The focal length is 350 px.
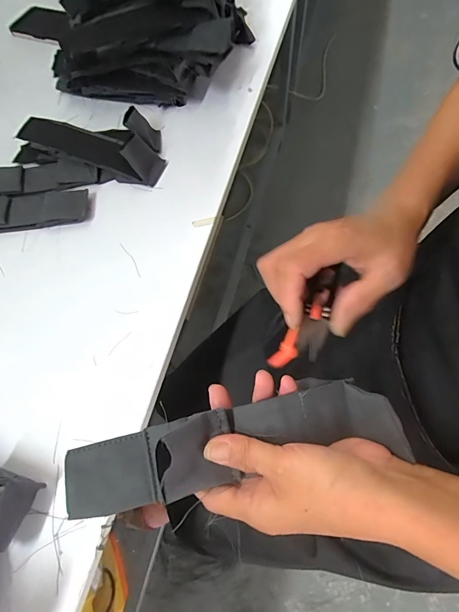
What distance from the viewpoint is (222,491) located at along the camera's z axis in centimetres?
22.3

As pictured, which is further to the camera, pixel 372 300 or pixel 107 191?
pixel 107 191

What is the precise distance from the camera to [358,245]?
0.745 feet

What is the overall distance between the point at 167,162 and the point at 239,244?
2.376 feet

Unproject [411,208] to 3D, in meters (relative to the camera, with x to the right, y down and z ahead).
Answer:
(0.133, -0.072, 0.256)

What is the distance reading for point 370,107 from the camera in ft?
5.339

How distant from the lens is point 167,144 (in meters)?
0.477

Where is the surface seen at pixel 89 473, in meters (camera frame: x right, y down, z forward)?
(-0.090, 0.108, 0.224)

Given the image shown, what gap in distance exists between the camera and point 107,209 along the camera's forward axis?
0.440 metres

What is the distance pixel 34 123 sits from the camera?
1.589 feet

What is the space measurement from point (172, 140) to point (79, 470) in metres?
0.423

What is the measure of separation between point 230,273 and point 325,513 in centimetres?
101.8

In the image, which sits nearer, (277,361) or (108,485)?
(108,485)

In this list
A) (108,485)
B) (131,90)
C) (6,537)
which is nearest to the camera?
(108,485)

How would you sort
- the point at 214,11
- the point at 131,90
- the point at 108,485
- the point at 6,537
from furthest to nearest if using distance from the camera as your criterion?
the point at 131,90 → the point at 214,11 → the point at 6,537 → the point at 108,485

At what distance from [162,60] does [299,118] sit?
4.179 feet

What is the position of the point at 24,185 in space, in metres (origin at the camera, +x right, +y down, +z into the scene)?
(-0.272, -0.160, 0.462)

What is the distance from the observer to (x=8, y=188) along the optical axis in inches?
17.87

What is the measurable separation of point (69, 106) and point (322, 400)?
601mm

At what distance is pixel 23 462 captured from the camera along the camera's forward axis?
0.317 metres

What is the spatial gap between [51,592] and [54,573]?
0.040 feet

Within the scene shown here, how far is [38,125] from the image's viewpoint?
484mm
